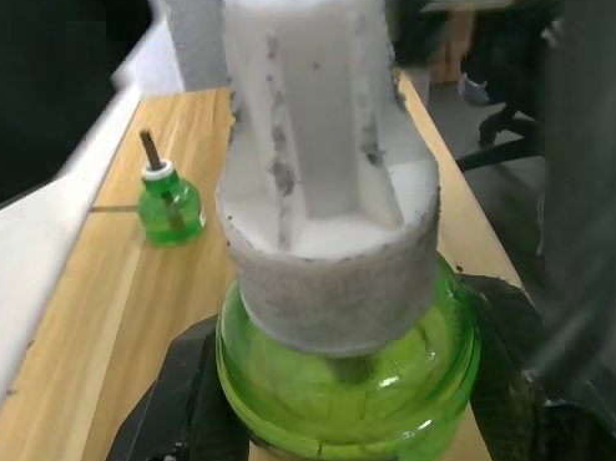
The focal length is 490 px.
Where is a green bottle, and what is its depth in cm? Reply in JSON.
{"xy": [368, 432], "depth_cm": 6.7}
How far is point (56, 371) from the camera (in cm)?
29.2
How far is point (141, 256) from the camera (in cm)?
36.9
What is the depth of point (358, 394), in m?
0.067
